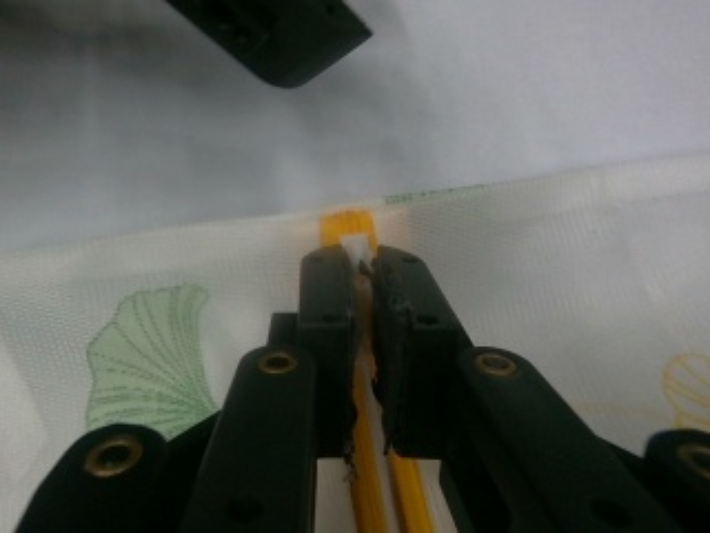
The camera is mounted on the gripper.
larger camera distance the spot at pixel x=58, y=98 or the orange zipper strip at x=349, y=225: the spot at pixel x=58, y=98
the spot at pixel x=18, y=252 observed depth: 12 centimetres
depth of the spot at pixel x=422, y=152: 14 centimetres
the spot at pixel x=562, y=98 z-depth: 16 centimetres
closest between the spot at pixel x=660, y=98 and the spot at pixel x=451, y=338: the spot at pixel x=451, y=338
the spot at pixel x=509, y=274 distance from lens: 13 centimetres
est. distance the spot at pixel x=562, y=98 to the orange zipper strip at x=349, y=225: 9 centimetres
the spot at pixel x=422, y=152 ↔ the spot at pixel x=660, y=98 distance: 8 centimetres
